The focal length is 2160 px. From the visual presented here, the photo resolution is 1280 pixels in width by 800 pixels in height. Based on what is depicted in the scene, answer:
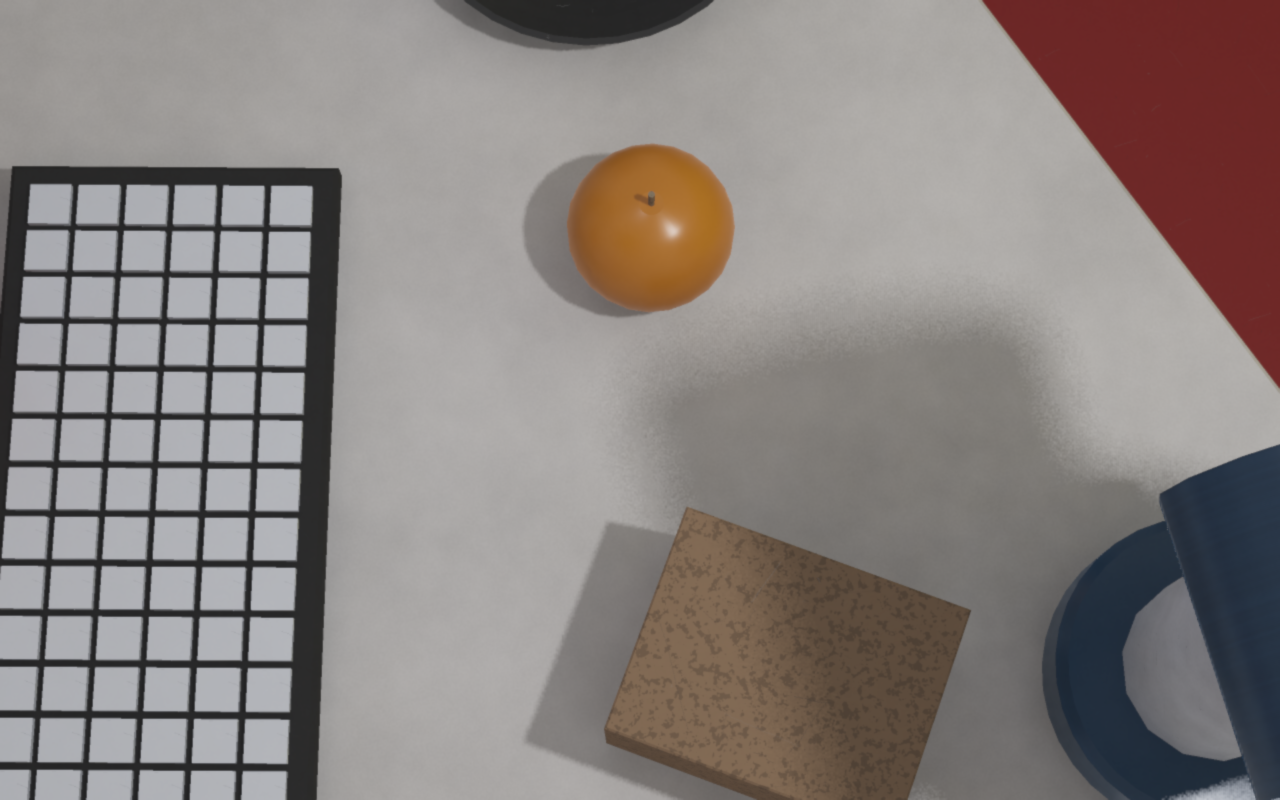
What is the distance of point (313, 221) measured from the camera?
850mm

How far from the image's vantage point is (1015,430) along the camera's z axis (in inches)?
33.25

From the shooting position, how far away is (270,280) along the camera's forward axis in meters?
0.841

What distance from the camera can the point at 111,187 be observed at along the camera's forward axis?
2.788ft

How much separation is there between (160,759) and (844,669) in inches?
10.04

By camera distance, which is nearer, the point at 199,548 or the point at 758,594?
the point at 758,594

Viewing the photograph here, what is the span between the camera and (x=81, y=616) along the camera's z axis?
81.3 centimetres

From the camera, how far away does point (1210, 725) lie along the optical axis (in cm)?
72.0

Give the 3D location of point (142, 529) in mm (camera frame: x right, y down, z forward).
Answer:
(-189, 49, 817)

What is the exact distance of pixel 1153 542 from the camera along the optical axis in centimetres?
79.9

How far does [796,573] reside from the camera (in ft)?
2.515

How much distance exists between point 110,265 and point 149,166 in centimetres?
5.1

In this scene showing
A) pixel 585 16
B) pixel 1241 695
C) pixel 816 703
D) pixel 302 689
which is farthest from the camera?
pixel 585 16

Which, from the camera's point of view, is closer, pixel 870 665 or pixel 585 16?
pixel 870 665

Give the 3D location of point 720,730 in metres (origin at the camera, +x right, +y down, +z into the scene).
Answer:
(0.028, 0.116, 0.753)

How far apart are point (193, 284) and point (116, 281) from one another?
3.1 cm

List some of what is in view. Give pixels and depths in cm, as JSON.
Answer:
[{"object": "keyboard", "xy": [165, 480], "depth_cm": 82.2}]

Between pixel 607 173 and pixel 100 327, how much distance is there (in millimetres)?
206
